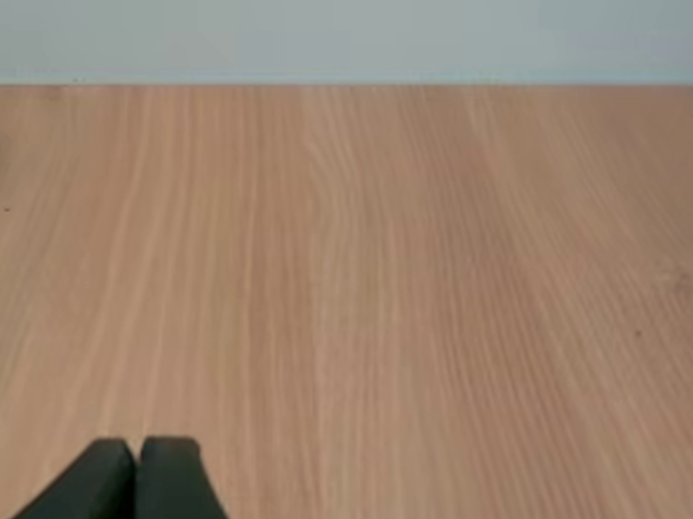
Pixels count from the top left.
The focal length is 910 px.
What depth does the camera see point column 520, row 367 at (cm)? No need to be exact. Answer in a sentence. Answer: The camera sees point column 520, row 367 at a depth of 32 cm.
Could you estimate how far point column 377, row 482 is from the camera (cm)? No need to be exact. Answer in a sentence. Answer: The estimated depth of point column 377, row 482 from the camera is 28 cm.
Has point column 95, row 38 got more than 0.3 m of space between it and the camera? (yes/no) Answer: yes
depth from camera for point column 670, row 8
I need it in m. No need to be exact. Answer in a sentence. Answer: Point column 670, row 8 sits 0.48 m from the camera.
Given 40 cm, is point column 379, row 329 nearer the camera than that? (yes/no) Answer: yes
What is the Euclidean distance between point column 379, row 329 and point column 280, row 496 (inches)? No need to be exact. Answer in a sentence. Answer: distance from point column 379, row 329 to point column 280, row 496 is roughly 3 in
